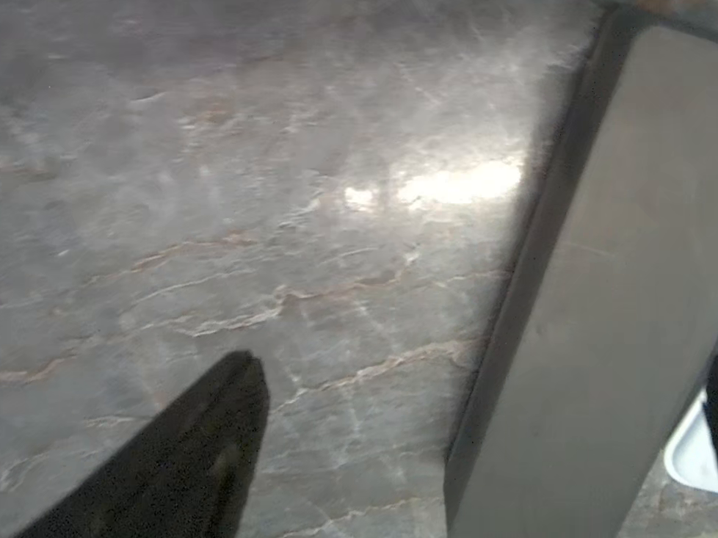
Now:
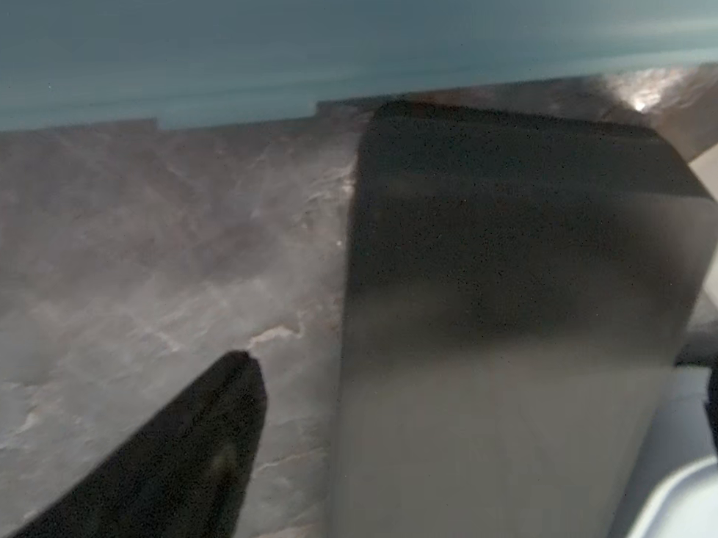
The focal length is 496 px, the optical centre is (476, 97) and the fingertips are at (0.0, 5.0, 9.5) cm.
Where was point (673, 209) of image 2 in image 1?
out of view
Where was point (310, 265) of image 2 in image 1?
[535, 115]
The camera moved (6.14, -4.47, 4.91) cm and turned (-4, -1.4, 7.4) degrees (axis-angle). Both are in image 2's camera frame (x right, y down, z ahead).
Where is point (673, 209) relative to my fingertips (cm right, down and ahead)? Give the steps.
Match in image 1: out of view, so can't triangulate
Depth by eye ≈ 9.1 cm
Right of the camera ≈ 3.6 cm
Down from the camera ≈ 1.9 cm
Offset = (right, down, depth) − fingertips = (3.6, 1.9, 9.1) − (0.0, 5.0, 9.5) = (3.6, -3.1, -0.4) cm
Between the fingers? no
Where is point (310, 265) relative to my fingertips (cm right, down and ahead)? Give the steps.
Match in image 1: (535, 115)
Lens distortion: small
With the camera's turn undone = (535, 115) rotated by (4, 1.4, -7.4) degrees = (547, 72)
Shift in x = 547 − 310 = 237 px
Pixels from centre = 547 − 476 = 71 px
Depth = (focal length × move right − pixels from centre × move ahead) ÷ shift = (496 × 6.14 − 71 × 4.91) ÷ 237 = (3045.44 − 348.61) ÷ 237 = 2696.83 ÷ 237 = 11.4 cm
Right of the camera ≈ -3.8 cm
Down from the camera ≈ 3.6 cm
Offset = (right, down, depth) − fingertips = (-3.8, 3.6, 11.4) − (0.0, 5.0, 9.5) = (-3.8, -1.4, 1.9) cm
Between the fingers? no
